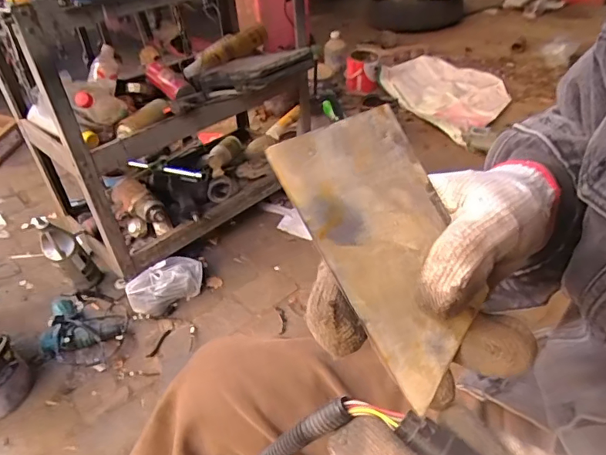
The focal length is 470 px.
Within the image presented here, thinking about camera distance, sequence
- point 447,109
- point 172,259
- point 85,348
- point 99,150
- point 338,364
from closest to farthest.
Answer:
point 338,364
point 99,150
point 85,348
point 172,259
point 447,109

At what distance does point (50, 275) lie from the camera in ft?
4.157

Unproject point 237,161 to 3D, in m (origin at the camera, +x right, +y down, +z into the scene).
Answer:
(-0.200, -0.202, 1.443)

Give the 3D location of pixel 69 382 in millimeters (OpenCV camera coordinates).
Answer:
(-512, 340, 1030)

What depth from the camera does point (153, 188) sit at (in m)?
1.253

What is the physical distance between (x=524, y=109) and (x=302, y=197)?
6.964 ft

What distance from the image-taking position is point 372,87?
229.1 centimetres

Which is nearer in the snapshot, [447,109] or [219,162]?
[219,162]

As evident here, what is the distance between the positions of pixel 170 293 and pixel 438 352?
40.34 inches

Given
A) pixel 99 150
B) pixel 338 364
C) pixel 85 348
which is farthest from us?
pixel 85 348

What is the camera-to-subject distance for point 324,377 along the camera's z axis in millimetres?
482

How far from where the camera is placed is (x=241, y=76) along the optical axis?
109.6 centimetres

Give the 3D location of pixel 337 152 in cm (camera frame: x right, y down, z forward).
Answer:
(1.5, -3.4, 21.1)

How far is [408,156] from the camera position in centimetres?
22.6

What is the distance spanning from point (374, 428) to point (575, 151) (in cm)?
25.5

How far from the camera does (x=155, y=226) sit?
3.960 ft

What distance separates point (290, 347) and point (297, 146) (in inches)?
13.29

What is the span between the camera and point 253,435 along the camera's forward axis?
1.543ft

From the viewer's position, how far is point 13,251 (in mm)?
1327

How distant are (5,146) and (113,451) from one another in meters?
1.239

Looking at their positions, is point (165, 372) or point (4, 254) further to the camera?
point (4, 254)

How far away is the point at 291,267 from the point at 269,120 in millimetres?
830

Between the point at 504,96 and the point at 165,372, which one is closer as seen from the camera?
the point at 165,372
